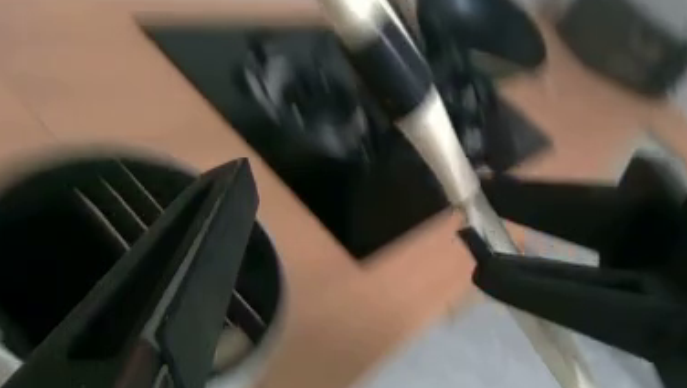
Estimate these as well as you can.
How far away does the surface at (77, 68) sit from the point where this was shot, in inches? Roughly 26.1 inches from the viewpoint.
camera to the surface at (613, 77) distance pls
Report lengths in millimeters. The depth is 1311 millimeters.
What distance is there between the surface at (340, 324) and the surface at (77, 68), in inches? Straight line: 14.9 inches.
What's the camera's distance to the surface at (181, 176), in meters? About 0.311 meters.
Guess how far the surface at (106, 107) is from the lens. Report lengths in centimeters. 64.1 centimeters or so.
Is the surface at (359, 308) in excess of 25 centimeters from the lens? Yep.
